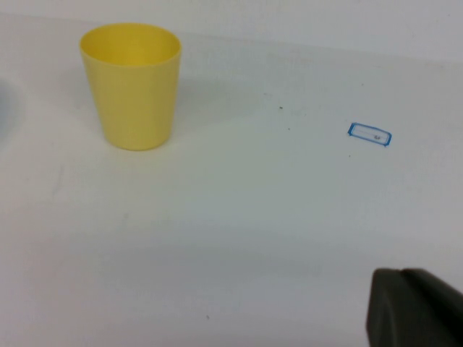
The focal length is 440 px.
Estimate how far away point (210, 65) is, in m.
0.495
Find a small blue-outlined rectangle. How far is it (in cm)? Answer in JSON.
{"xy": [372, 134], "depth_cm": 41.9}
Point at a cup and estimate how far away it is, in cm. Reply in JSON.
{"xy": [131, 58], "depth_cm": 38.4}
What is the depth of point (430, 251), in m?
0.320
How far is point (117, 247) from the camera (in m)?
0.300
